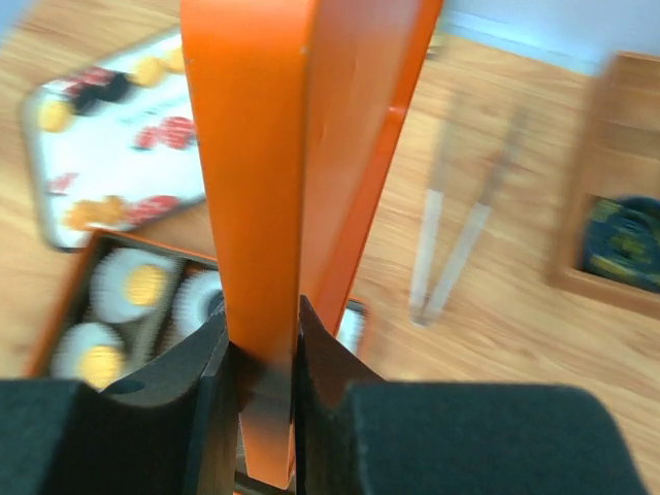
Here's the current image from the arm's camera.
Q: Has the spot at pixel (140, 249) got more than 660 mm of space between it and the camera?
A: nope
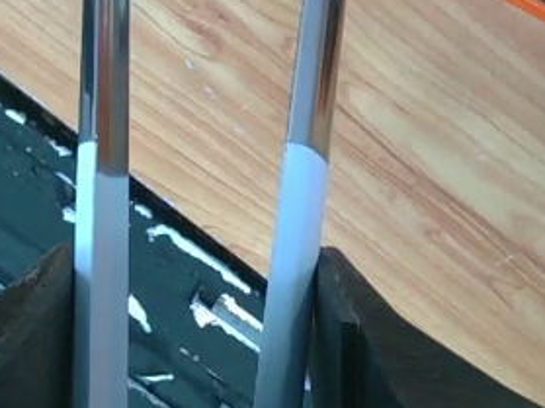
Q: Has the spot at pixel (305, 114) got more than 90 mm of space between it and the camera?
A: yep
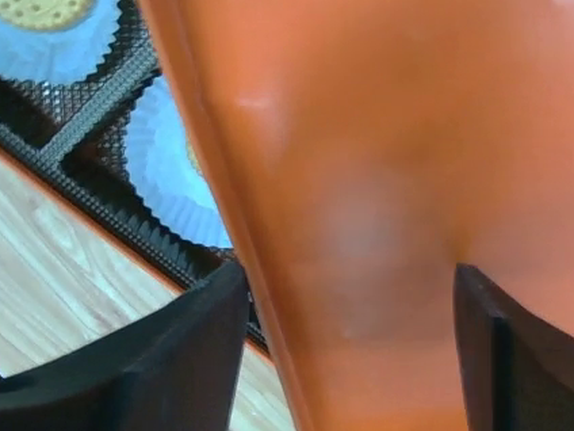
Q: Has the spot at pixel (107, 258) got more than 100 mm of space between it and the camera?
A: yep
